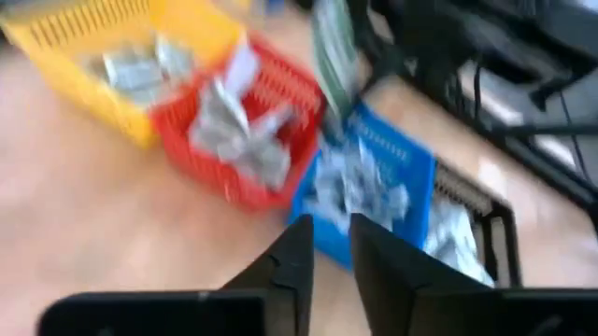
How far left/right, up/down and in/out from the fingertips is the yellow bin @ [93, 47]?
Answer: Left by 7.6 inches, up by 2.7 inches, forward by 7.3 inches
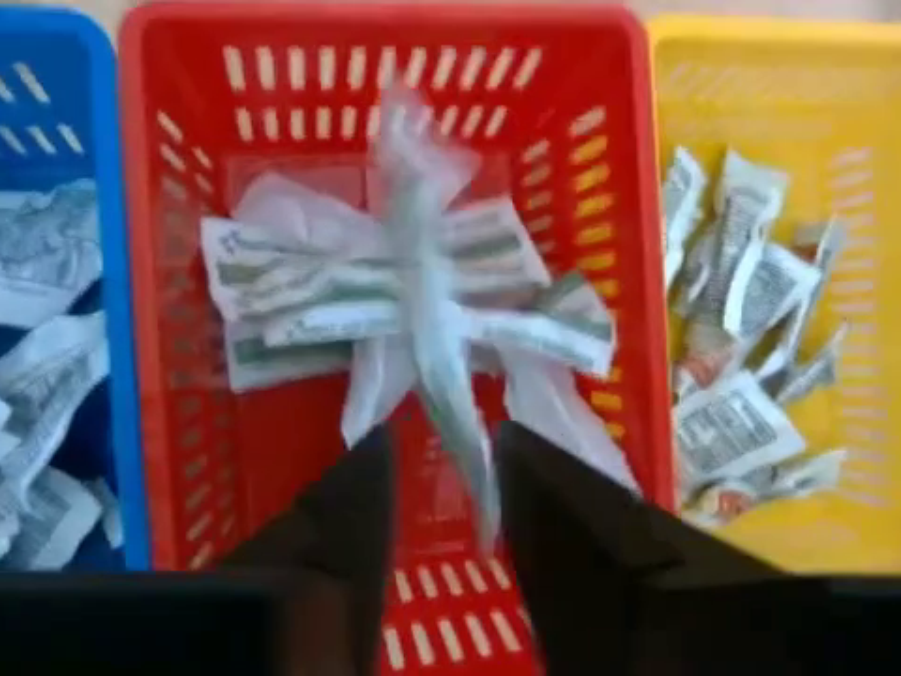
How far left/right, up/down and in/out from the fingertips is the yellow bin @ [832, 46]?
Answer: Right by 3.9 inches, up by 2.8 inches, forward by 2.7 inches
